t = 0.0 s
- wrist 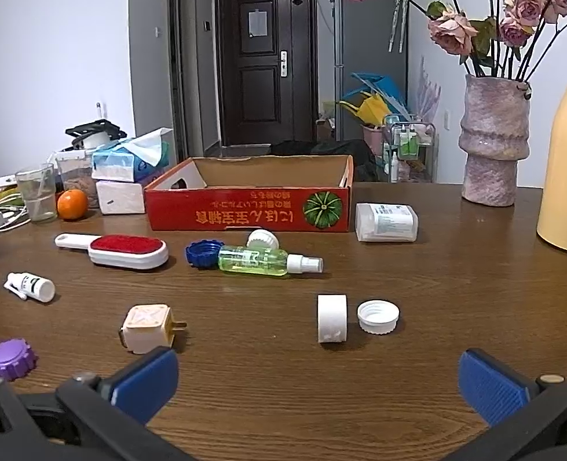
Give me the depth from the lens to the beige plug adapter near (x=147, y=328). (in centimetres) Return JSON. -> {"answer_cm": 38.1}
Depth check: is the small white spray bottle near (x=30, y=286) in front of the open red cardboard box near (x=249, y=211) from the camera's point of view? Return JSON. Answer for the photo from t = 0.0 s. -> {"answer": true}
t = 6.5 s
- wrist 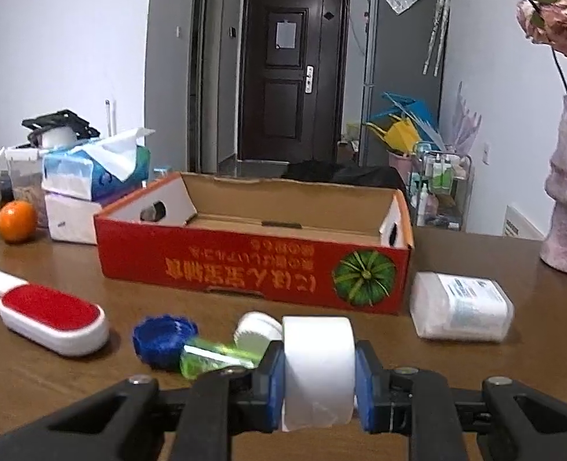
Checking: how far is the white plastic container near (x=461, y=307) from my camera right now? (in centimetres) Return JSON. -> {"answer_cm": 33.6}
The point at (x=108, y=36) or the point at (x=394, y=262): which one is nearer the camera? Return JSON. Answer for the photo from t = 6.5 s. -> {"answer": "point at (x=394, y=262)"}
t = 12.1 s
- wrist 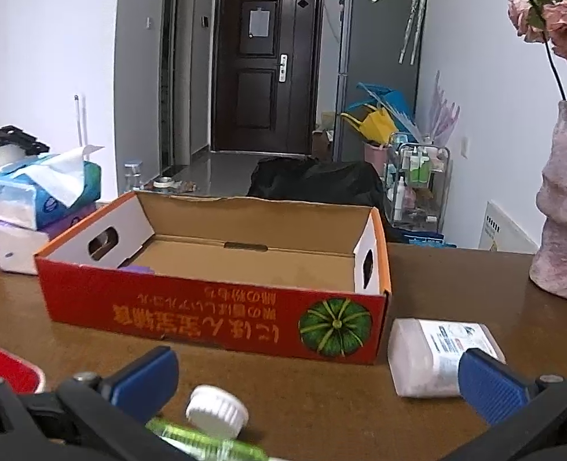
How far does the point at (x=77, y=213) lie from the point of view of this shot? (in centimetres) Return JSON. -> {"answer_cm": 51.0}
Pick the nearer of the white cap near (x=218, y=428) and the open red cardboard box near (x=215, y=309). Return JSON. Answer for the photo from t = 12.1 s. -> {"answer": "white cap"}
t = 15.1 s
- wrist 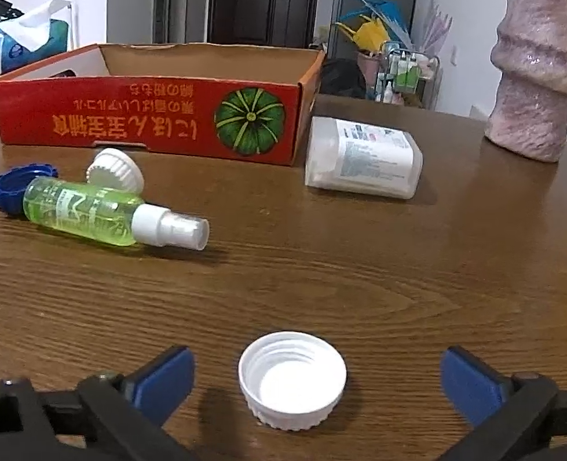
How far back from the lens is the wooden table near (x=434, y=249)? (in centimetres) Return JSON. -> {"answer_cm": 26.7}
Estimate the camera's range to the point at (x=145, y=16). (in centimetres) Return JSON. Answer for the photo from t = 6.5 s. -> {"answer_cm": 248.8}
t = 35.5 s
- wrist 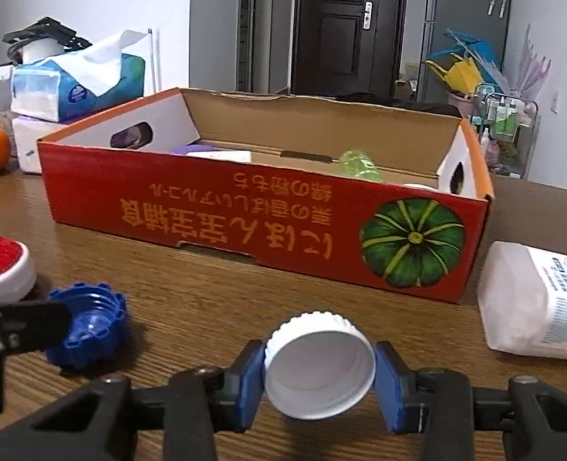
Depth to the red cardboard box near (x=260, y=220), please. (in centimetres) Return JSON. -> {"answer_cm": 26.0}
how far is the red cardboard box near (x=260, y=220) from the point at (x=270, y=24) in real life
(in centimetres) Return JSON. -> {"answer_cm": 391.7}
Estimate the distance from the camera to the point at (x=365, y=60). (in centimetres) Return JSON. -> {"answer_cm": 426.2}
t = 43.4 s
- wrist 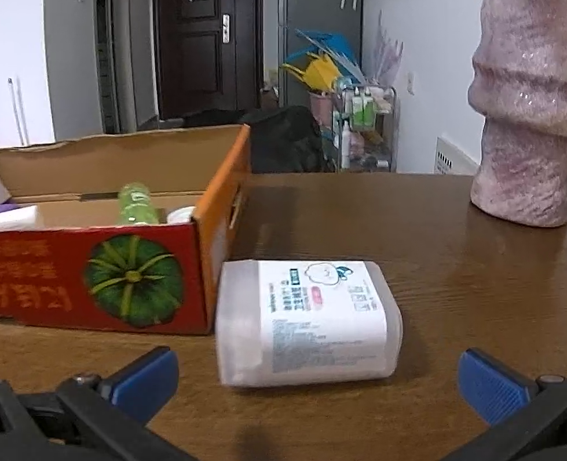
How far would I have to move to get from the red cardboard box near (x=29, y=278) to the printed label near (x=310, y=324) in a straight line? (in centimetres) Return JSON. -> {"answer_cm": 16.8}
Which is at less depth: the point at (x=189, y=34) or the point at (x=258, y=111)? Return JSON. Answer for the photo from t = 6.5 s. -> {"answer": "point at (x=189, y=34)"}
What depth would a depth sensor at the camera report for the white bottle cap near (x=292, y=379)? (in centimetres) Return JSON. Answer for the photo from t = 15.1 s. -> {"answer_cm": 15.6}
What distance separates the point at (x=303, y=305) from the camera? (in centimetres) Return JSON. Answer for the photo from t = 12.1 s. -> {"answer_cm": 33.3}
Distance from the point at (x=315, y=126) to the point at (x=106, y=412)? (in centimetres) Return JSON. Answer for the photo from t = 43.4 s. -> {"answer_cm": 140.5}
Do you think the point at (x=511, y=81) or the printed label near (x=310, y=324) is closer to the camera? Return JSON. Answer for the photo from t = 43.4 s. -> {"answer": "printed label near (x=310, y=324)"}
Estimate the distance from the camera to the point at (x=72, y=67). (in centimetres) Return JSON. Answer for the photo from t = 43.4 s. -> {"answer_cm": 260.5}
